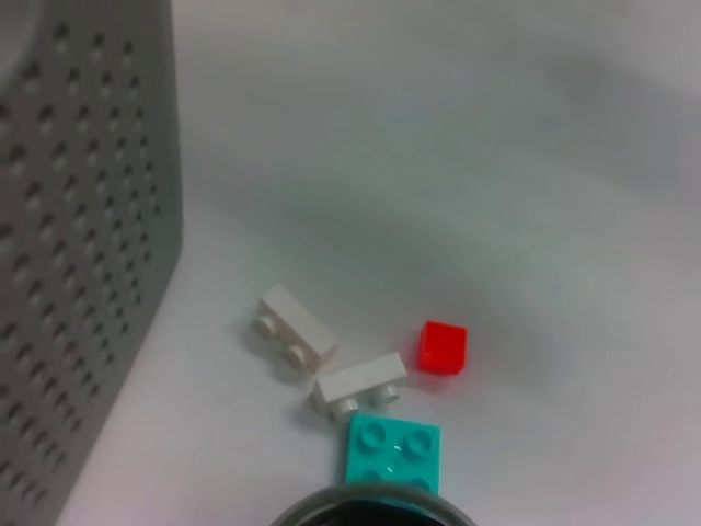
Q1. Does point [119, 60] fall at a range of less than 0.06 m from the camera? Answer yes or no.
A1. No

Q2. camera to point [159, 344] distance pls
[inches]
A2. About 9.5 in.

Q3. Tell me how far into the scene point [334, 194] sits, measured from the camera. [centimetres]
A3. The camera is 28.5 cm from point [334, 194].

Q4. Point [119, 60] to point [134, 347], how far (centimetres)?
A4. About 10.7 cm, straight-line.

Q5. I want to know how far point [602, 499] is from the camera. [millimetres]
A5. Around 237 mm.

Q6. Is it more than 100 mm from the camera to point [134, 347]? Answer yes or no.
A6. Yes

